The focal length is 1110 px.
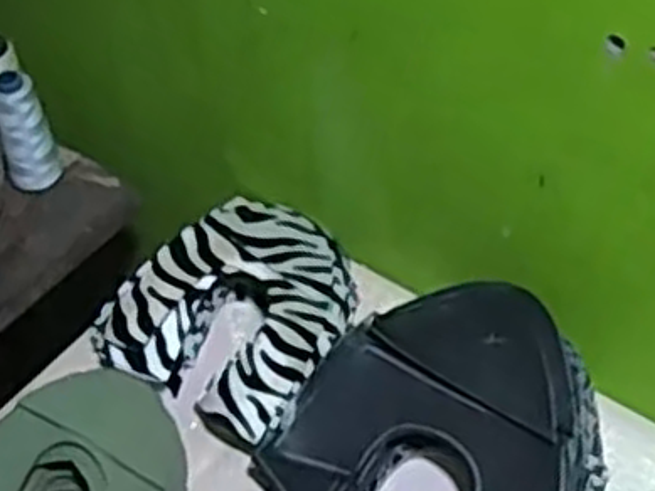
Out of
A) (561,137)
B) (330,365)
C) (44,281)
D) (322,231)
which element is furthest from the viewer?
(44,281)

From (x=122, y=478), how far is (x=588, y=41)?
0.381 m

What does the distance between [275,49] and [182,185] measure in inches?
8.22

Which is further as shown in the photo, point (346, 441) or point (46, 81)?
point (46, 81)

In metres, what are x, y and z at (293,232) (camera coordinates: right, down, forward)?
(-0.026, -0.010, 0.835)

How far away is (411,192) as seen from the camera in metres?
0.809

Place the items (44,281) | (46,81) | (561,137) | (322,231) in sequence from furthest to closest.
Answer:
1. (46,81)
2. (44,281)
3. (322,231)
4. (561,137)

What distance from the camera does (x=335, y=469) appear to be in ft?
2.402

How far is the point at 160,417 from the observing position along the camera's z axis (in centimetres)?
70.0

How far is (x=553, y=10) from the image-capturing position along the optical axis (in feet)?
2.054

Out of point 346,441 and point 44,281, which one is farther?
point 44,281

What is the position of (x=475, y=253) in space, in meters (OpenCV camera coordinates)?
(0.104, 0.005, 0.792)

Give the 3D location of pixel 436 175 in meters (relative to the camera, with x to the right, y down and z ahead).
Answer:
(0.076, -0.049, 0.781)

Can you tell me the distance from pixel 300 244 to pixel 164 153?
212 mm

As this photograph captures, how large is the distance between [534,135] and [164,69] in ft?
1.202

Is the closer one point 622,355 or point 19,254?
point 622,355

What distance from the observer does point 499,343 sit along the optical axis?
0.725 metres

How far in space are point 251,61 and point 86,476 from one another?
333mm

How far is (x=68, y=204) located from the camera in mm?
974

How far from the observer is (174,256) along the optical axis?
824 millimetres

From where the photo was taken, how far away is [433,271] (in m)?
0.839

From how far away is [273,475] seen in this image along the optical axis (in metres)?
0.741

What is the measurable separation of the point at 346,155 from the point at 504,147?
0.509 feet
